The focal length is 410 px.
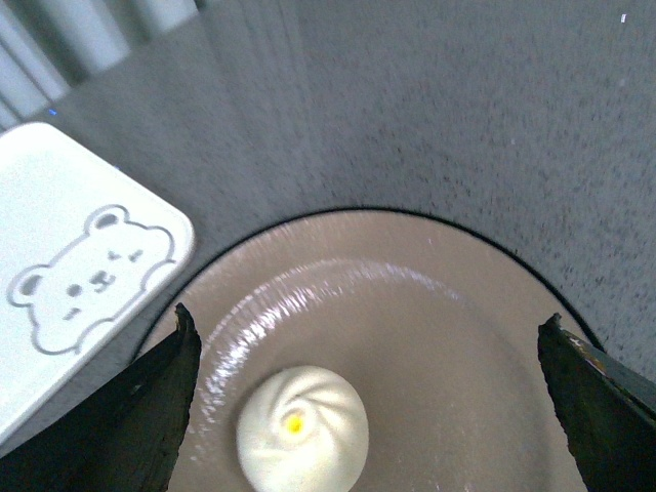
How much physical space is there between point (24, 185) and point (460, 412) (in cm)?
41.0

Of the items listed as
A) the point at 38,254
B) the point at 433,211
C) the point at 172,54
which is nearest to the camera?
the point at 433,211

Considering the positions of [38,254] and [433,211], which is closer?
[433,211]

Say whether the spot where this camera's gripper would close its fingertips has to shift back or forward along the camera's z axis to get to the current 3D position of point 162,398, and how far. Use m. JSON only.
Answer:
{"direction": "back", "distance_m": 0.021}

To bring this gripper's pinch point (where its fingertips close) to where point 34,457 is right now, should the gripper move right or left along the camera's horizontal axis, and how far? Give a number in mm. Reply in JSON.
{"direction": "left", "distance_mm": 52}

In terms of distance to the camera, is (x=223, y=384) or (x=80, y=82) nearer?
(x=223, y=384)

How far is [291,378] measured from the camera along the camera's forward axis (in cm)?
19.8

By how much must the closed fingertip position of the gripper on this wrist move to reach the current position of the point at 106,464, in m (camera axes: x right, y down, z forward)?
(-0.045, 0.013, -0.036)

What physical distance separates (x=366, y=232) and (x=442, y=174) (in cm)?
10.7

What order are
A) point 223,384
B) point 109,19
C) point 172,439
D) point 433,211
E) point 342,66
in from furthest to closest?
point 109,19 > point 342,66 > point 433,211 > point 223,384 > point 172,439

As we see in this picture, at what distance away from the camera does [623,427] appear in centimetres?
7.3

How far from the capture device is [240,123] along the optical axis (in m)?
0.375

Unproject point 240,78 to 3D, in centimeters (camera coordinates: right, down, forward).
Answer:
(-9.0, -17.8, 41.8)

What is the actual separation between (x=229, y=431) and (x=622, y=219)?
0.275 metres

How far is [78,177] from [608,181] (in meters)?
0.431

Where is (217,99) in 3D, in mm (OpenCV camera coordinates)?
(-109, -151, 403)

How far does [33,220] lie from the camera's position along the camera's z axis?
1.115 feet

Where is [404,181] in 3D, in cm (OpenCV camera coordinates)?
(5.7, -5.3, 30.7)

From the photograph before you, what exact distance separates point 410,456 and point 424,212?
0.513ft

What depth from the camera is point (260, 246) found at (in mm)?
233

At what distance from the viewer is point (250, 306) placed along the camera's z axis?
0.755 feet

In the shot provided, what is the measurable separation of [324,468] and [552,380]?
0.119m

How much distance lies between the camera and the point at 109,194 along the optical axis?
0.347 metres

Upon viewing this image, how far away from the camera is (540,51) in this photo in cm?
37.5

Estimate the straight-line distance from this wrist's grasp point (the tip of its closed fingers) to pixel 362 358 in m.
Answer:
0.124

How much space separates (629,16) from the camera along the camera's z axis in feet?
1.274

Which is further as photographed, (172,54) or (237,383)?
(172,54)
